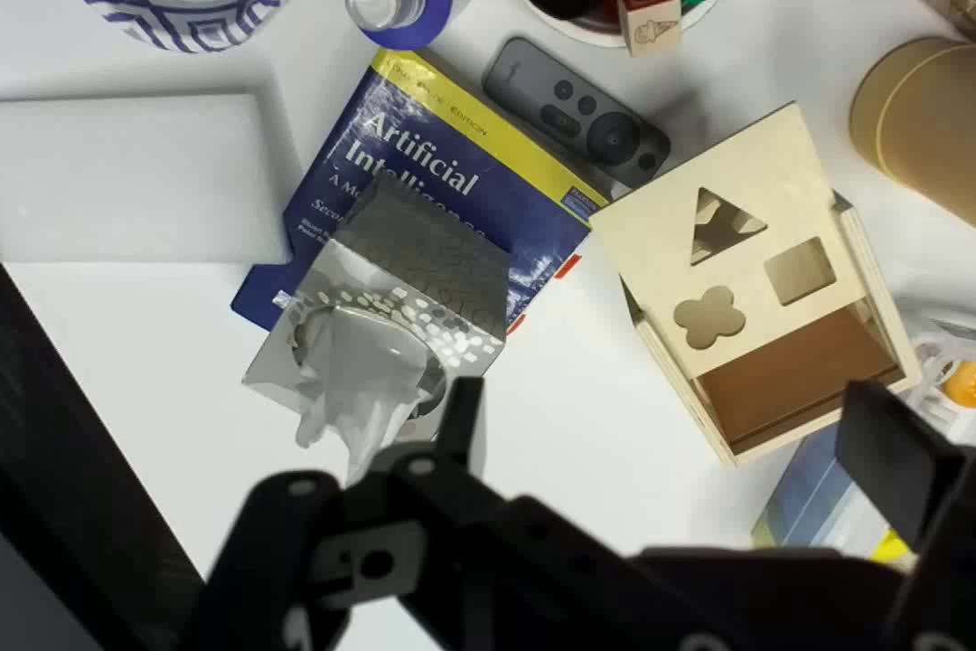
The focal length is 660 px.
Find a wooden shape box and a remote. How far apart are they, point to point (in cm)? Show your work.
Wooden shape box: at (747, 244), depth ≈ 39.2 cm
Remote: at (576, 114), depth ≈ 46.8 cm
Offset in the image plane ≈ 14.0 cm
Depth offset = 46.8 − 39.2 = 7.6 cm
Straight-line distance = √(offset in the image plane² + depth offset²) = √(14.0² + 7.6²) = 15.9 cm
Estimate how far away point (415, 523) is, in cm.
11.0
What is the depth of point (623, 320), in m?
0.562
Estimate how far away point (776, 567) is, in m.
0.093
